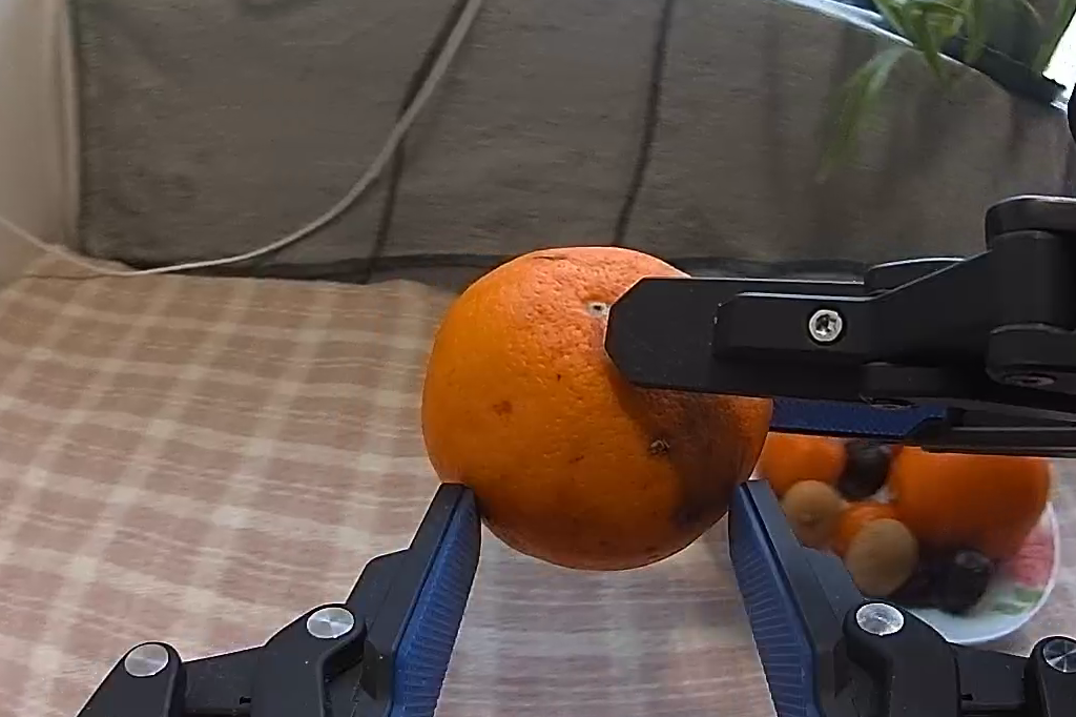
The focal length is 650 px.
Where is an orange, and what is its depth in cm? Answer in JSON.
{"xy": [585, 468], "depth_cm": 11.4}
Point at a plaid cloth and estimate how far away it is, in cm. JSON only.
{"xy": [177, 458], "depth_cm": 21.7}
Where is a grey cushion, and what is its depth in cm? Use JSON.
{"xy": [241, 84], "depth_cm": 28.8}
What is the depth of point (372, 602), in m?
0.08
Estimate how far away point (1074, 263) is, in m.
0.06
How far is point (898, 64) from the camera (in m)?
0.33
